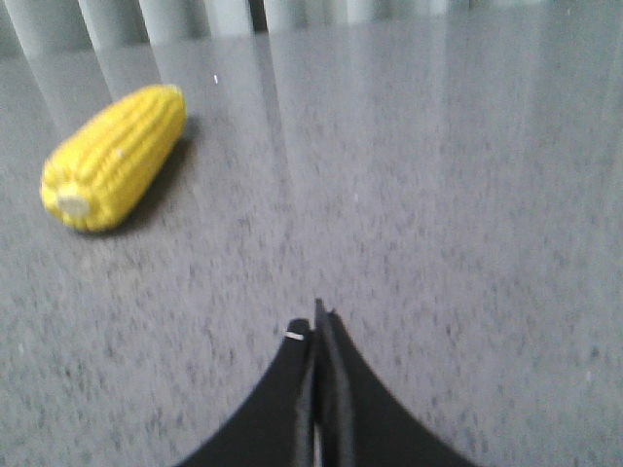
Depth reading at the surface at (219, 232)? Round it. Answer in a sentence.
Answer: The camera is 27 centimeters from the surface at (219, 232).
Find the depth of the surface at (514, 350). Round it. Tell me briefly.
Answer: About 18 centimeters.
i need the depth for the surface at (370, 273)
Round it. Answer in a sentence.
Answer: It's roughly 22 centimeters from the lens.
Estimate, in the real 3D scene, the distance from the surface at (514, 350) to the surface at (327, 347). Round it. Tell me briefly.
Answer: Best guess: 11 centimeters.
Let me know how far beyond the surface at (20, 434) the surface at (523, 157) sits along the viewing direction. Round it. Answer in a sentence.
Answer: It's 13 centimeters deeper.
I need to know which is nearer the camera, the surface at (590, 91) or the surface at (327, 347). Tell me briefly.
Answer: Looks like the surface at (327, 347).
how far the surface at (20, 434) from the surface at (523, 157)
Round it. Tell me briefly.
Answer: Around 29 centimeters.
